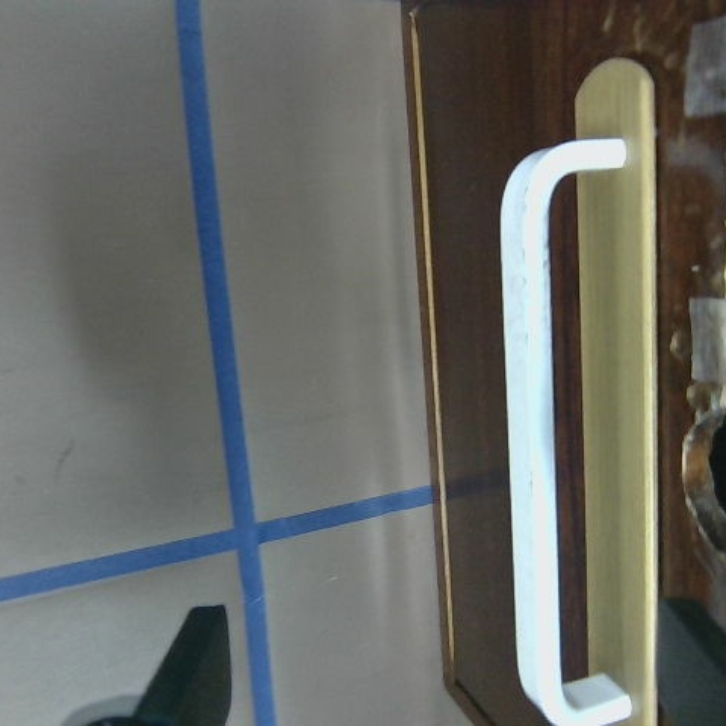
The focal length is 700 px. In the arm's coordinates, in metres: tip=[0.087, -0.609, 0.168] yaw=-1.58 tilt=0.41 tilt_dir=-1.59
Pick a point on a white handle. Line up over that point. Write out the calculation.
White handle: at (539, 439)
Where the gripper would land: (260, 453)
Gap right in the picture ≈ 0.040 m
Gap up in the picture ≈ 0.033 m
Picture right, in the arm's axes = (cos(yaw), sin(yaw)) = (cos(-1.58), sin(-1.58)) = (-0.009, -1.000)
Picture up, in the arm's axes = (-sin(yaw), cos(yaw)) = (1.000, -0.009)
Move = gap right × picture right + gap up × picture up = 0.040 × (-0.009, -1.000) + 0.033 × (1.000, -0.009) = (0.033, -0.040) m
New position = tip + move = (0.087, -0.609) + (0.033, -0.040) = (0.120, -0.649) m
Length of the move = √(0.033² + (-0.040)²) = 0.052 m
Lined up to begin with (within 0.02 m)? 0.052 ≥ 0.02, so no
